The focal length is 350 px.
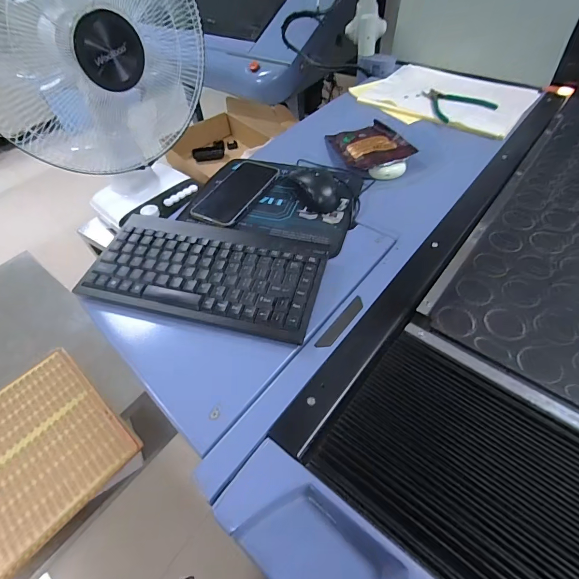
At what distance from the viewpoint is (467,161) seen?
0.595m

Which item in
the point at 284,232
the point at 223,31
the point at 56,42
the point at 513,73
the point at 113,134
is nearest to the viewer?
the point at 284,232

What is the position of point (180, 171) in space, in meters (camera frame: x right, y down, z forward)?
(-0.330, -0.358, 1.057)

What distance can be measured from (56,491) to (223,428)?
402 millimetres

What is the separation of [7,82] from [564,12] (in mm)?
1055

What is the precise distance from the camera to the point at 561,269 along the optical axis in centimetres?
42.7

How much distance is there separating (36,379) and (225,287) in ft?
1.698

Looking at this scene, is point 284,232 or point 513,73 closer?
point 284,232

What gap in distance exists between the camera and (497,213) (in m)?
0.500

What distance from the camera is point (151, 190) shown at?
995mm

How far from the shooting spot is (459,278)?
1.414 ft

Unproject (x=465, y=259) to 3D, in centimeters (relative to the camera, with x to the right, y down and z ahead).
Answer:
(22.9, -3.9, 45.2)

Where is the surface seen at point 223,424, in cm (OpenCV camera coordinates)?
(-6.4, 13.0, 33.5)

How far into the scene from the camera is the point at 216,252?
17.65 inches

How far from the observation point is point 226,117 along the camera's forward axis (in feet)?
3.968

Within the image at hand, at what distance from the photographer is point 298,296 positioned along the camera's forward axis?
0.400 meters

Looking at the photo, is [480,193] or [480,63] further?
[480,63]

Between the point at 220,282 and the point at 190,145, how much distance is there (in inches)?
37.15

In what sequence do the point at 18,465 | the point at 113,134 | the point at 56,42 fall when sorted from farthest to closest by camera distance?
the point at 113,134 → the point at 56,42 → the point at 18,465

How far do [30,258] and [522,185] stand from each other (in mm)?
1101

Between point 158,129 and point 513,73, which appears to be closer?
point 513,73

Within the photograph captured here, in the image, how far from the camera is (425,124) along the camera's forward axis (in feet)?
2.240

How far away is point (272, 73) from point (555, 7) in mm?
919
